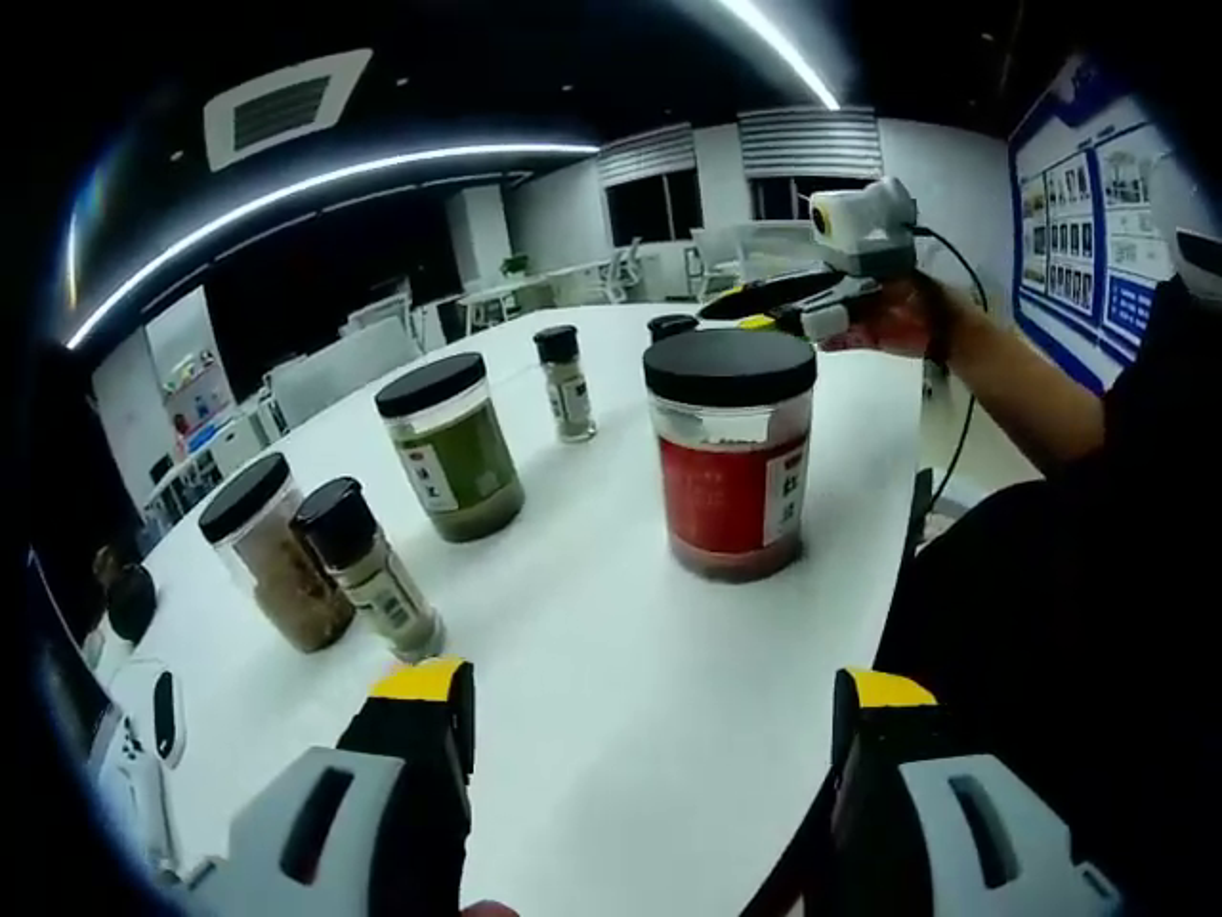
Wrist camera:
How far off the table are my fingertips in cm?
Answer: 6.3 centimeters.
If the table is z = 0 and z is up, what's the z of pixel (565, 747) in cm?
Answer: 0.0 centimeters.
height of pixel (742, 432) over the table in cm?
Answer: 9.4 centimeters.
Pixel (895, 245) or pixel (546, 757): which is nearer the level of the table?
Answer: Pixel (546, 757).
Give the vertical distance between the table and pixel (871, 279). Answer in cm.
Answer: 14.6 centimeters.
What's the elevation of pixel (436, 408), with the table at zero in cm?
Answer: 10.4 centimeters.
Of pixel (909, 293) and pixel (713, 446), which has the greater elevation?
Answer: Pixel (909, 293).
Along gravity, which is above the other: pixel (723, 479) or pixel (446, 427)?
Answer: Pixel (446, 427).
